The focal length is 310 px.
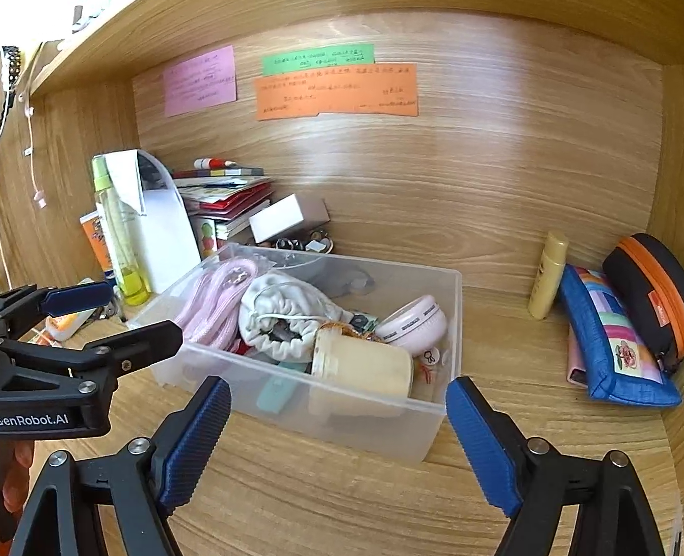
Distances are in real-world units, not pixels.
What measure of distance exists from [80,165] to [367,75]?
43.6 cm

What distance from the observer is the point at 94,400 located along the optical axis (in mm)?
72

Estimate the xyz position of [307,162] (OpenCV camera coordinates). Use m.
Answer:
(-0.044, -0.149, 0.387)

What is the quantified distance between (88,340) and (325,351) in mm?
346

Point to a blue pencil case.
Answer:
(612, 338)

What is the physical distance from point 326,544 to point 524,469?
151 mm

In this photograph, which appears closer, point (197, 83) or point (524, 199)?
point (524, 199)

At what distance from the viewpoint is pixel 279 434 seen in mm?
219

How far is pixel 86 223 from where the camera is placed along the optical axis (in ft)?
1.189

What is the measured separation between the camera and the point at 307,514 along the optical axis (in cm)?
16.0

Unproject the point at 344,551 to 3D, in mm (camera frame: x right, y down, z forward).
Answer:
(2, 164, 137)

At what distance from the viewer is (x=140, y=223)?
1.199ft

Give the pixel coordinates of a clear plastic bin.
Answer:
(372, 420)

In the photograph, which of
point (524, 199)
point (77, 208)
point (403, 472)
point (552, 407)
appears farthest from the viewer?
point (77, 208)

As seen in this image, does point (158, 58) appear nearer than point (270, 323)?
No

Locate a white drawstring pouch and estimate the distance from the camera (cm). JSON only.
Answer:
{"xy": [286, 312], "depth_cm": 24.1}

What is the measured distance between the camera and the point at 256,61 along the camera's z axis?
331 mm

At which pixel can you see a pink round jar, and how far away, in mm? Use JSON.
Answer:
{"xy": [413, 320], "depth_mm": 245}

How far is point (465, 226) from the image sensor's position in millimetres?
358

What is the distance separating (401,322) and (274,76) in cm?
33.5

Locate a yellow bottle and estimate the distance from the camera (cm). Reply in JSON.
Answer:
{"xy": [548, 277], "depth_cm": 29.4}

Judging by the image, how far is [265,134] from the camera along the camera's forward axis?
384mm

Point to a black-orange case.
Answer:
(653, 292)
